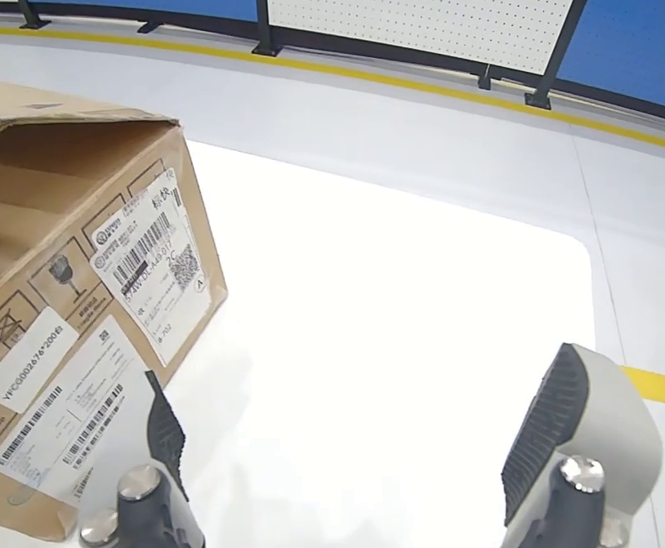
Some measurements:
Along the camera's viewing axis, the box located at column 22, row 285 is 7.6 inches out.
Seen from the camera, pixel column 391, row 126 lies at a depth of 74.0 inches.
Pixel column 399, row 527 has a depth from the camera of 9.9 inches.
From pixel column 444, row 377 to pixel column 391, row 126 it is 67.7 inches.
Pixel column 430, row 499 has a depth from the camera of 10.5 inches.
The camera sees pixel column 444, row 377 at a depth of 13.2 inches.
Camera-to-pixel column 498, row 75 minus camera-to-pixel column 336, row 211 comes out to 68.7 inches.
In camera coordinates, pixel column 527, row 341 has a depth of 14.3 inches.
